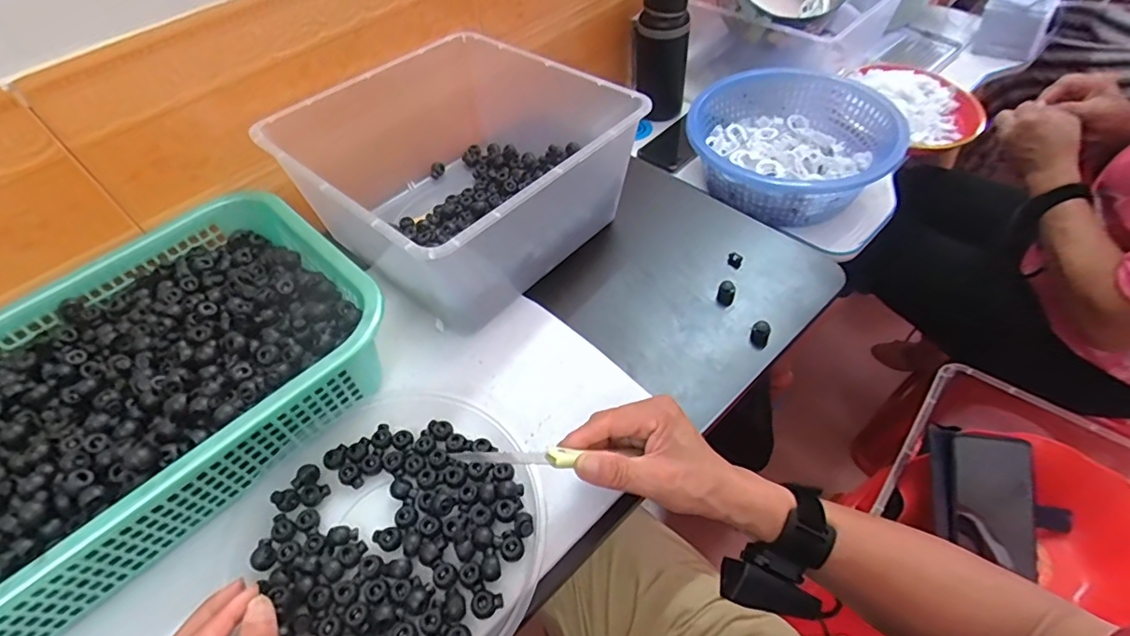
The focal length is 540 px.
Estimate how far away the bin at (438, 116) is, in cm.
59.2
